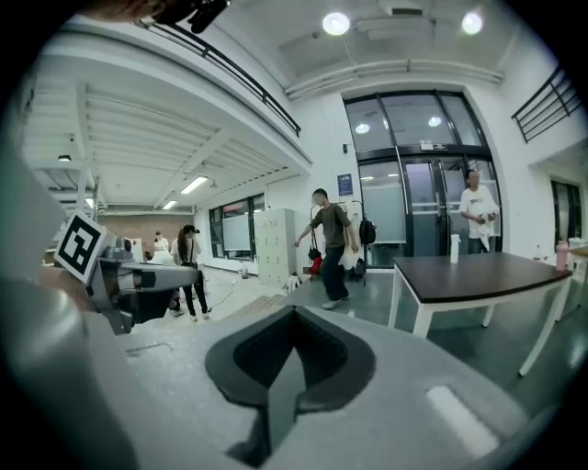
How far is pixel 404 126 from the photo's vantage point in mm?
2281

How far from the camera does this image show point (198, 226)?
213.60 inches

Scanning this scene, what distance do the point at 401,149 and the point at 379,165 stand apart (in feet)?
2.149

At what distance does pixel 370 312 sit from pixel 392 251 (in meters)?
1.890

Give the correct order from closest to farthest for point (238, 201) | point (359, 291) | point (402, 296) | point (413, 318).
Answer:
point (413, 318) < point (402, 296) < point (359, 291) < point (238, 201)

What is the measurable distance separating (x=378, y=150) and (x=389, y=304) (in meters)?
3.118

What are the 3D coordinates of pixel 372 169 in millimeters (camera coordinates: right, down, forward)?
(1787, -1521, 2769)

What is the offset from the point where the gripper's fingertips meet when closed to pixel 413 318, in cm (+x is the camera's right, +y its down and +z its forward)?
(133.8, 87.5, 101.7)

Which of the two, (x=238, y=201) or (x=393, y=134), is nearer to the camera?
(x=393, y=134)

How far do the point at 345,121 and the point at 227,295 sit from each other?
191.18 inches

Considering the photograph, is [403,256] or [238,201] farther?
[238,201]

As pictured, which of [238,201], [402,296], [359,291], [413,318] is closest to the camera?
[413,318]

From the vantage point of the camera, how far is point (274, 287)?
3061 mm

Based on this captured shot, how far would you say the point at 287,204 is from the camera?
11.228 feet

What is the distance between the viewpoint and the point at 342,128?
2714 mm

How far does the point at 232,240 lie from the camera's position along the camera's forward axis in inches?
185.26

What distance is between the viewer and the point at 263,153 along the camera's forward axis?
7.810ft

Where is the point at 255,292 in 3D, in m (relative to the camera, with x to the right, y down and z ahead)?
(-0.855, 1.254, 2.849)

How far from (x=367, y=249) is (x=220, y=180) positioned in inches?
161.39

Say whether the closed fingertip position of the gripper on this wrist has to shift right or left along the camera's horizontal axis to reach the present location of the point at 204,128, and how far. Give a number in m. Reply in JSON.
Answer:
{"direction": "left", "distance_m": 1.333}

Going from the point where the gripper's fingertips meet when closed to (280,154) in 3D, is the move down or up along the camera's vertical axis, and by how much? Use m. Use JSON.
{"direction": "up", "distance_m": 1.457}

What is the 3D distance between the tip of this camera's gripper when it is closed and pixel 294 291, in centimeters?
238.3

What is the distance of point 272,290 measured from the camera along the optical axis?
2919mm

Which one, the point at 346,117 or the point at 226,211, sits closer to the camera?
the point at 346,117

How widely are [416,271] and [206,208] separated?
21.087ft

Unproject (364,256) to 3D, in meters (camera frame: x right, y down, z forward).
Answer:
(1.413, 0.434, 2.632)

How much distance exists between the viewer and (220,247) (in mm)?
5101
